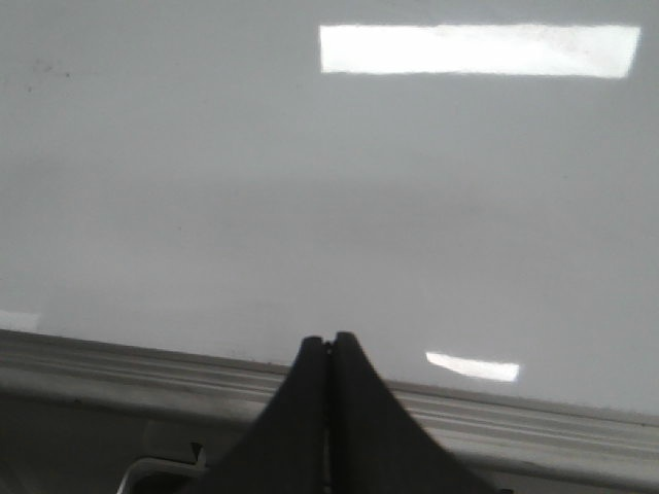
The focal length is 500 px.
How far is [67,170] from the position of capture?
183 mm

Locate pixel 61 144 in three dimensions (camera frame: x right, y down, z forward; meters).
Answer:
(-0.099, -0.033, 0.184)

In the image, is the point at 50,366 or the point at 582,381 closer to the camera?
the point at 582,381

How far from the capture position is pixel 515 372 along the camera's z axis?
16.9 cm

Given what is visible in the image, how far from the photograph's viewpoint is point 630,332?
0.16 metres

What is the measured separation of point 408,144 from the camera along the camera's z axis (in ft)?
0.57

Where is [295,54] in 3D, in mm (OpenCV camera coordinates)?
(-14, -64, 179)

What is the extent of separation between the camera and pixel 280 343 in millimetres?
174

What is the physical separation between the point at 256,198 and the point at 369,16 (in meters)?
0.07

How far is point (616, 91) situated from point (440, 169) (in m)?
0.06

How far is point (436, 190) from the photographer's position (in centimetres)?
17.2

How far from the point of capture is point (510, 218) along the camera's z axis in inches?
6.64

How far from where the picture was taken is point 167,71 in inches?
7.19

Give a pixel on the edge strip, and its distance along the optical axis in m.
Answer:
(104, 364), 0.188 m

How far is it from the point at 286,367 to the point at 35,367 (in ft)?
0.32

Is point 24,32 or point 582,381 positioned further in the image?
point 24,32

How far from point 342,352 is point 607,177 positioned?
0.383ft
